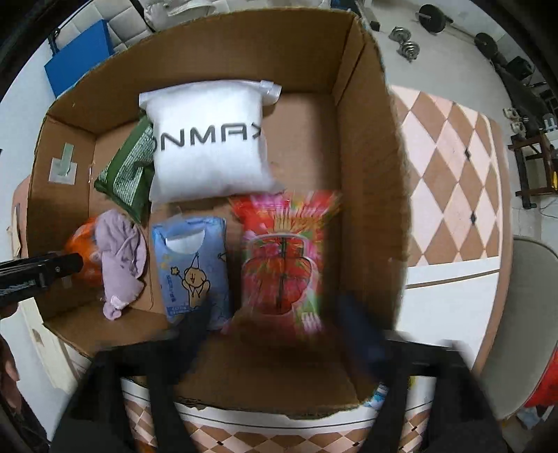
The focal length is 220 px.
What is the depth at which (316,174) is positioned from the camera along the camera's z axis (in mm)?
183

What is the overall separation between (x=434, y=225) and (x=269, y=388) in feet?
0.710

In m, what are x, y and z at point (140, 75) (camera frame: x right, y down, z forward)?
(-0.119, -0.140, 0.118)

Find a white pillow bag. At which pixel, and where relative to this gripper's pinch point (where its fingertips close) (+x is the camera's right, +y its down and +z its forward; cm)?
(209, 143), offset (-4.6, -9.9, 0.1)

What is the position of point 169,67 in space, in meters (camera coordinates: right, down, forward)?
(-0.090, -0.141, 0.120)

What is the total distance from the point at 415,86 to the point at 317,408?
32.2cm

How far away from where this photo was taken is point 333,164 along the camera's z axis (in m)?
0.180

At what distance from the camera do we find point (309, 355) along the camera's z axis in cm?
14.1

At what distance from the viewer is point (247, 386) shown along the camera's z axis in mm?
107

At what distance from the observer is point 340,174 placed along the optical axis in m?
0.178

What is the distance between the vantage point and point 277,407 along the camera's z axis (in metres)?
0.089

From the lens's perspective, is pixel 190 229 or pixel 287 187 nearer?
pixel 190 229

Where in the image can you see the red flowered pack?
[284,258]

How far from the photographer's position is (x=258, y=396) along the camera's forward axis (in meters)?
0.099

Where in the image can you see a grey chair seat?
(516, 314)

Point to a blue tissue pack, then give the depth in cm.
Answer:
[194, 268], 16.6 cm

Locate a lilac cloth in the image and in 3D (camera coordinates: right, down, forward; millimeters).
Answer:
[120,251], at (-148, 14, 164)

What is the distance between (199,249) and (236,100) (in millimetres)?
118

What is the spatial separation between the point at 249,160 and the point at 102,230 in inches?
6.21

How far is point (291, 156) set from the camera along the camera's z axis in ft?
0.603

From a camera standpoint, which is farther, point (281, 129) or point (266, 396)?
point (281, 129)

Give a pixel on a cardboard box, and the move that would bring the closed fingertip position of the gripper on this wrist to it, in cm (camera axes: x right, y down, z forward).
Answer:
(370,146), offset (5.4, -9.0, -1.8)

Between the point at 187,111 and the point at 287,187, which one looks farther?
the point at 287,187
